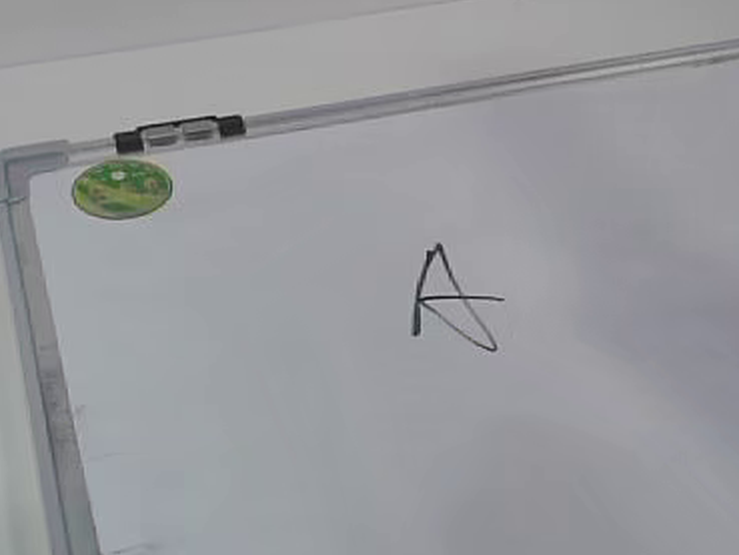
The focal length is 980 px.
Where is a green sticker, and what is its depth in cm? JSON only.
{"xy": [121, 187], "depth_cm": 55.0}
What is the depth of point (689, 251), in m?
0.501
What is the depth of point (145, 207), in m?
0.538
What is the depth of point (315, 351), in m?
0.462
